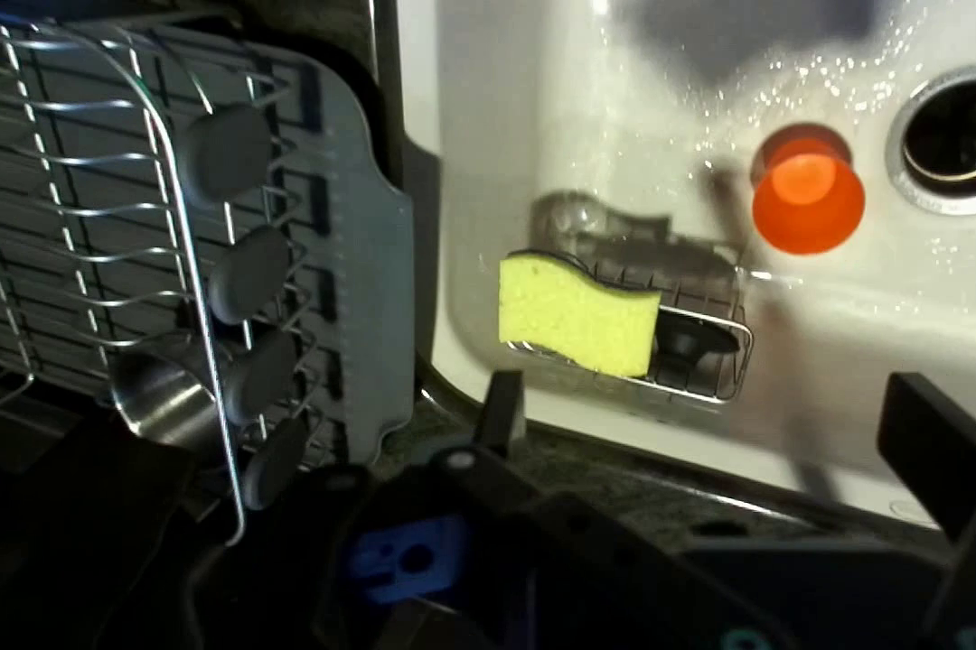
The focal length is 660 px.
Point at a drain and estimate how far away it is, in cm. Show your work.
Location: (973, 129)
Edge pixels: (972, 67), (972, 213)
Apparent span = 213 − 67 = 146 px
Physical span ≈ 11.0 cm
Distance = focal length × physical span ÷ apparent span = 660 × 11.0 ÷ 146 = 49.7 cm
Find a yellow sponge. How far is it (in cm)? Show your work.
Location: (588, 319)
Edge pixels: (500, 289), (653, 338)
Apparent span = √((653 − 500)² + (338 − 289)²) = 161 px
Physical span ≈ 11.4 cm
Distance = focal length × physical span ÷ apparent span = 660 × 11.4 ÷ 161 = 46.7 cm
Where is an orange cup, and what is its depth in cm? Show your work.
Location: (809, 192)
Edge pixels: (792, 253), (827, 143)
Apparent span = √((827 − 792)² + (253 − 143)²) = 115 px
Physical span ≈ 8.9 cm
Distance = focal length × physical span ÷ apparent span = 660 × 8.9 ÷ 115 = 51.1 cm
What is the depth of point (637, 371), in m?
0.482
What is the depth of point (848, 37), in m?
0.487
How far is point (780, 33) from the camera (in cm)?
49.7
